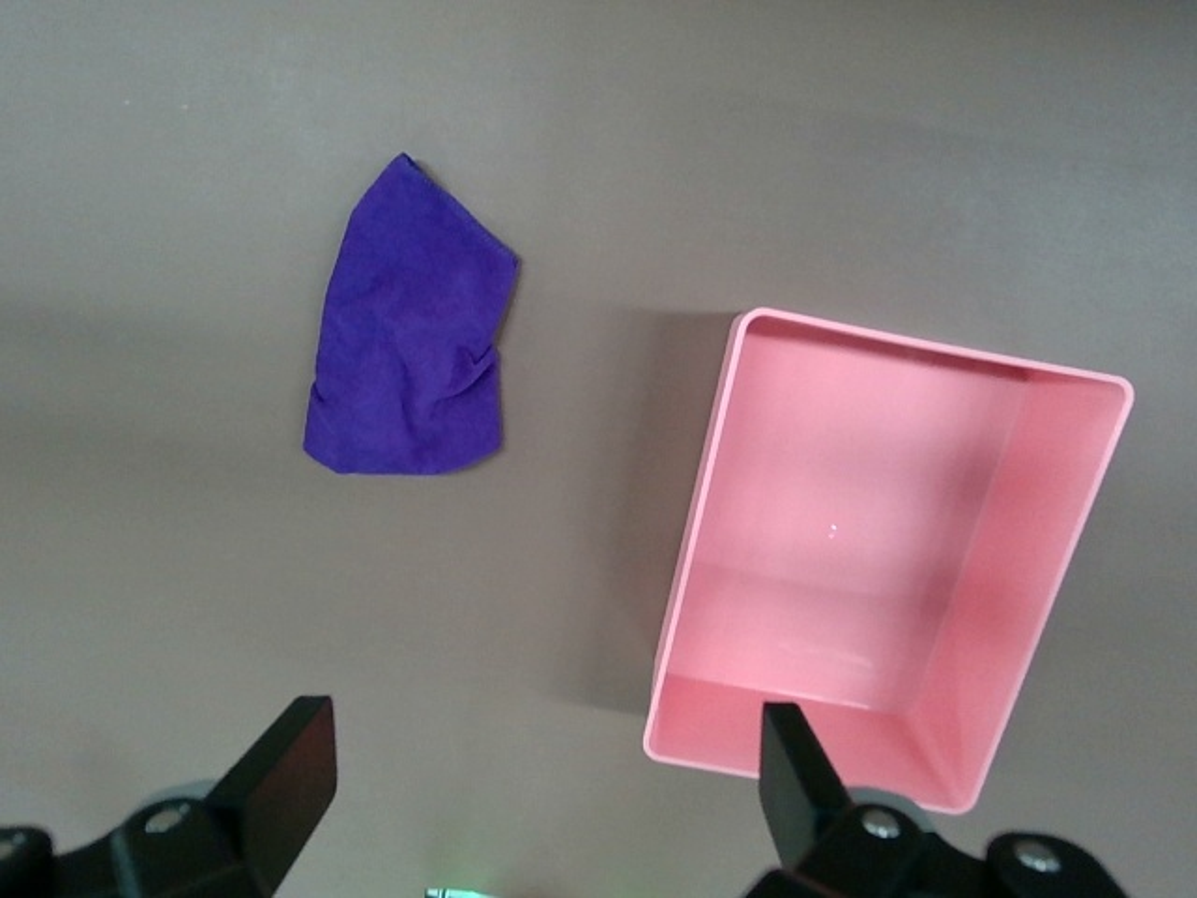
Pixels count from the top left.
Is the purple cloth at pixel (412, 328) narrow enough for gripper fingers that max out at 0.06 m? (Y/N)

N

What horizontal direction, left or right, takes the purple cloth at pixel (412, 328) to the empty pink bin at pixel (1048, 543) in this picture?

Right

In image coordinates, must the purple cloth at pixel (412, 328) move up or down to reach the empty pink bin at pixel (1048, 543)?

Down

